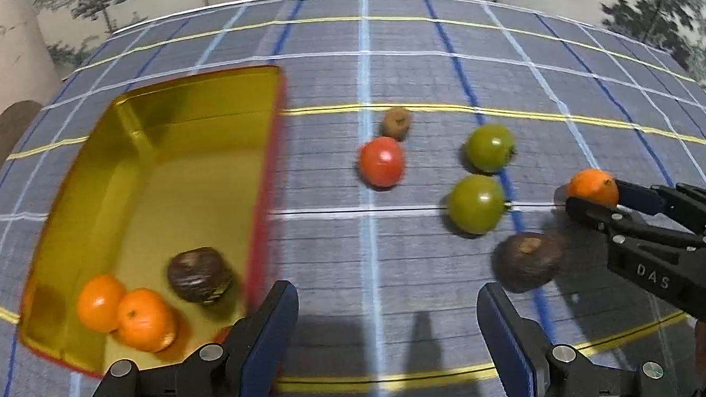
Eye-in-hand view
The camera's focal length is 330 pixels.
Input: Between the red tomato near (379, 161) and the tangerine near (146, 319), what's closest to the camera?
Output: the tangerine
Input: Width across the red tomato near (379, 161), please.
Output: 3.0 cm
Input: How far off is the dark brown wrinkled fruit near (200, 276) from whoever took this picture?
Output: 15.4 cm
